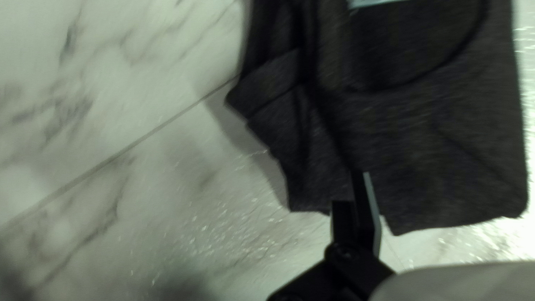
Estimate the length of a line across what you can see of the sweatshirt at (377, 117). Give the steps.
Real size ≈ 18.4 cm
Opposite edges: (242, 117), (522, 117)
Apparent size = 522 - 242 = 280 px
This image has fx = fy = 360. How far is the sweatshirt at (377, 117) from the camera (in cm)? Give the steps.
Depth = focal length * real size / apparent size = 360 * 18.4 / 280 = 23.7 cm
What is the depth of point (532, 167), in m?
0.29
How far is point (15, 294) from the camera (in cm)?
28.8
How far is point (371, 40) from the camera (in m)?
0.23
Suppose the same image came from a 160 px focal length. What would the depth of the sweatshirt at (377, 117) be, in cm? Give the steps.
Depth = focal length * real size / apparent size = 160 * 18.4 / 280 = 10.5 cm
